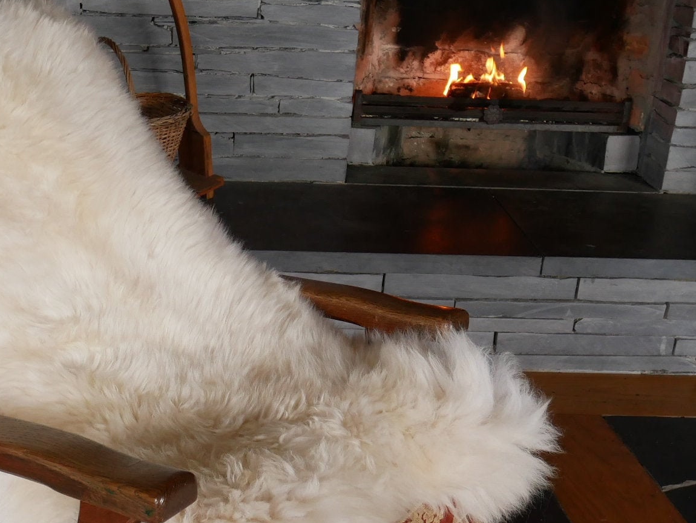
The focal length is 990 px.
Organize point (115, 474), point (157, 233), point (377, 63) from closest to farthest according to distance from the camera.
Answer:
point (115, 474)
point (157, 233)
point (377, 63)

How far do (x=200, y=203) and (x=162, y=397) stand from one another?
41cm

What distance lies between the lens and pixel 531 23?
3.08 metres

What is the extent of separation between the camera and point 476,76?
3.08 meters

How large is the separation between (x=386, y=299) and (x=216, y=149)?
138 cm

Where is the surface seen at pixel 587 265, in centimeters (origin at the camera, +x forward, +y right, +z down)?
(248, 57, 1)

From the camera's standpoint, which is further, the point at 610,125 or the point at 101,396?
the point at 610,125

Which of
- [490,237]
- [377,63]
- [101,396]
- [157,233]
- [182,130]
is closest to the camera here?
[101,396]

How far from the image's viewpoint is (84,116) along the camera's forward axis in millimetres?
1419

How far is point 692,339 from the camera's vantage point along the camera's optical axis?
8.53 ft

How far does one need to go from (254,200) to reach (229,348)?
131 centimetres

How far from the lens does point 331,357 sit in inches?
55.7

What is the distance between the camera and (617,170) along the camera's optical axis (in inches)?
123

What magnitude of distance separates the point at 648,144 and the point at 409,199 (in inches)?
30.1

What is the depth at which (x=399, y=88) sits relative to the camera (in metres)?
3.04

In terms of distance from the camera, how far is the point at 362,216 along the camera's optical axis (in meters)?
2.62

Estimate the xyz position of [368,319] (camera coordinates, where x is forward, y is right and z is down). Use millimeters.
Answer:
(1466, 30, 85)

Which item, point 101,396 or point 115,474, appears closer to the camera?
point 115,474

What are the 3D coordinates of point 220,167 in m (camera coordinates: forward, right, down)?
(2.77, -0.36, -0.26)

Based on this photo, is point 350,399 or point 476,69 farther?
point 476,69

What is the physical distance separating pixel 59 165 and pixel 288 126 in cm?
144

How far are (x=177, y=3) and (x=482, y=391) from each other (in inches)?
51.8

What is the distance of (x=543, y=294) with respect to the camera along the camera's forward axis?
2490 millimetres
